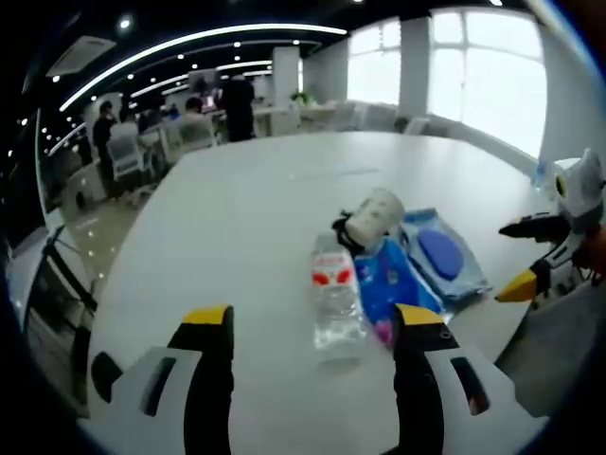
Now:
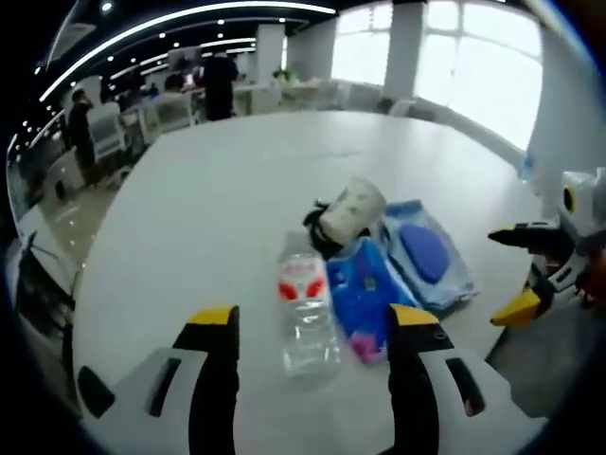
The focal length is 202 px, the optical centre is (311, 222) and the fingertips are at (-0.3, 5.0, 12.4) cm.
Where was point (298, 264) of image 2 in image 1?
[329, 257]
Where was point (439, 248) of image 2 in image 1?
[454, 250]
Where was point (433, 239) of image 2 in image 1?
[448, 242]
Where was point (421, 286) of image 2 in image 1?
[439, 282]
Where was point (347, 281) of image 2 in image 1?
[372, 275]
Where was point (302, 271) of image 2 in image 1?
[333, 262]
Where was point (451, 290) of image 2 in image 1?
[466, 285]
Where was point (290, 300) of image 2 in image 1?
[322, 286]
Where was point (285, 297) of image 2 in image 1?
[318, 283]
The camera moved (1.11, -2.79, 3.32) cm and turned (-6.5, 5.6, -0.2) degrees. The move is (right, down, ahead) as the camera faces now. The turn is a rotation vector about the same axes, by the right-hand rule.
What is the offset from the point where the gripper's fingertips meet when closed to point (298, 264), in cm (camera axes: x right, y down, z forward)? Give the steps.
Same point in image 1: (329, 257)
Lens distortion: small
Corrected for the turn = (329, 257) rotated by (6.5, -5.6, 0.2) degrees = (309, 234)
Parallax in y = 234 - 264 = -30 px
Pixels from centre = 234 - 222 = 12 px
Depth = (focal length * move down - pixels from centre * move ahead) / parallax = (202 * (-2.79) - 12 * 3.32) / (-30) = (-563.58 - 39.84) / (-30) = -603.42 / (-30) = 20.1 cm
Right of the camera = (x - centre x) * depth / focal length = (298 - 311) * 20.1 / 202 = -1.3 cm
Down from the camera = (y - centre y) * depth / focal length = (264 - 222) * 20.1 / 202 = 4.2 cm
From the fingertips = (right, down, depth) - fingertips = (-1.3, 4.2, 20.1) - (-0.3, 5.0, 12.4) = (-1.0, -0.8, 7.7) cm
Between the fingers? no
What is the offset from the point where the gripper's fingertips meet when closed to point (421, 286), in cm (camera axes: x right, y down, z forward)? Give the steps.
Same point in image 1: (439, 282)
Lens distortion: large, but it mostly cancels out here
Corrected for the turn = (439, 282) rotated by (6.5, -5.6, 0.2) degrees = (410, 256)
Parallax in y = 256 - 286 = -30 px
Pixels from centre = 256 - 222 = 34 px
Depth = (focal length * move down - pixels from centre * move ahead) / parallax = (202 * (-2.79) - 34 * 3.32) / (-30) = (-563.58 - 112.88) / (-30) = -676.46 / (-30) = 22.5 cm
Right of the camera: about 14.4 cm
Down from the camera: about 8.5 cm
From the fingertips = (right, down, depth) - fingertips = (14.4, 8.5, 22.5) - (-0.3, 5.0, 12.4) = (14.7, 3.5, 10.1) cm
Between the fingers? no
